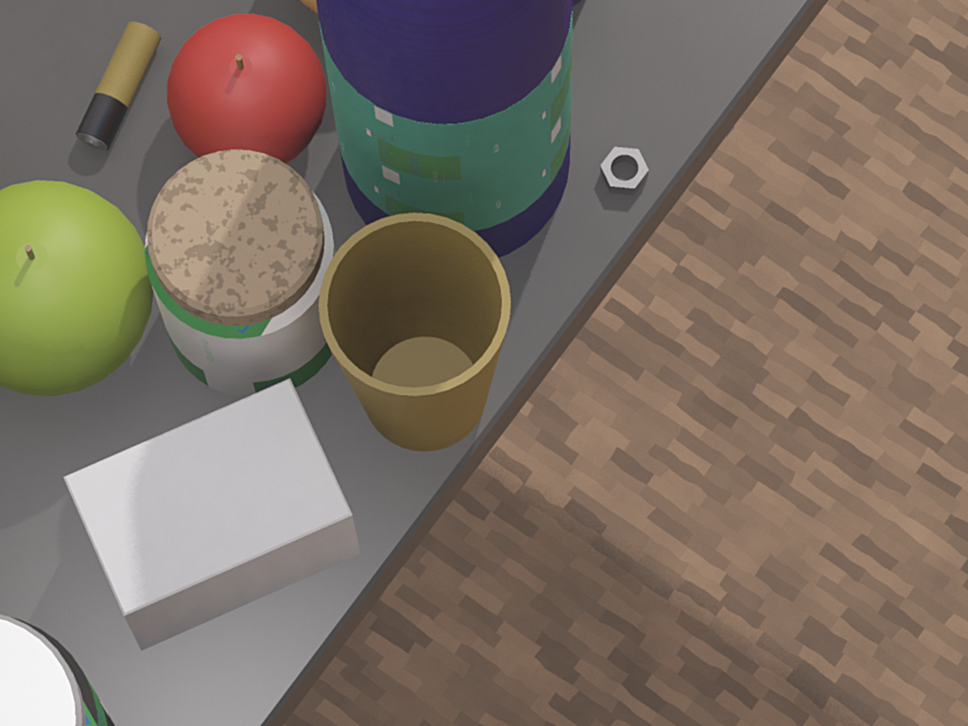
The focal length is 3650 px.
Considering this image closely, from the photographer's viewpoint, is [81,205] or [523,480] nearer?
[81,205]

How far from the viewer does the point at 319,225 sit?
1.30 meters

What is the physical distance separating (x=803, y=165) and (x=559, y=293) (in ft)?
2.86

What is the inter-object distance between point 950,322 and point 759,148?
0.16 metres

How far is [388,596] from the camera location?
2.17 m

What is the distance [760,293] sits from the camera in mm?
2224

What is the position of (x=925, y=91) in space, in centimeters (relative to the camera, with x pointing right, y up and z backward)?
(27.3, 16.8, -226.0)

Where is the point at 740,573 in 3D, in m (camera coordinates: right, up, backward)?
(0.153, -0.125, -2.173)

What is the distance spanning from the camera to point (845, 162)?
7.373 ft

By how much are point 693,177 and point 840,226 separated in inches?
31.95

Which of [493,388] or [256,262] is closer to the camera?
[256,262]

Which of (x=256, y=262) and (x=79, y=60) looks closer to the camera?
(x=256, y=262)

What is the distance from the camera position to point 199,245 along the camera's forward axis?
4.257 feet

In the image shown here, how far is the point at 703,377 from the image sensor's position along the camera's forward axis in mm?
2209

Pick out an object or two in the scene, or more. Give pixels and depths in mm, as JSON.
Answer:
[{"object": "box", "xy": [215, 514], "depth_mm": 1312}, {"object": "jar", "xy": [241, 270], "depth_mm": 1295}]

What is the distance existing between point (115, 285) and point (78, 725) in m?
0.20

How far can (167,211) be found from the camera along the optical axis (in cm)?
130.2

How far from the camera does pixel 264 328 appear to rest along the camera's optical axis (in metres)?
1.31
